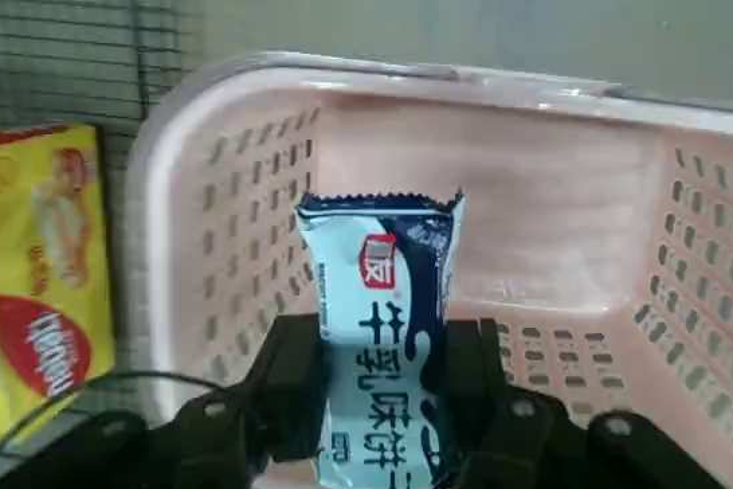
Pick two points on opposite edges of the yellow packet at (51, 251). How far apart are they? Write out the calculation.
Actual size ≈ 18.6 cm
Opposite edges: (51, 126), (51, 396)
Size in pixels = 396 - 126 = 270 px
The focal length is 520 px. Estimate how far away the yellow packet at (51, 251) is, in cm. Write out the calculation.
Distance from the camera = focal length × actual size / size in pixels = 520 × 18.6 / 270 = 35.8 cm
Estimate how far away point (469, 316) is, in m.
0.372
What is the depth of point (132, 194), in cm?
19.8
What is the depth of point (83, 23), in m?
0.360
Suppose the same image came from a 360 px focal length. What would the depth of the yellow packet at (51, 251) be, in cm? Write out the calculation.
Distance from the camera = focal length × actual size / size in pixels = 360 × 18.6 / 270 = 24.8 cm
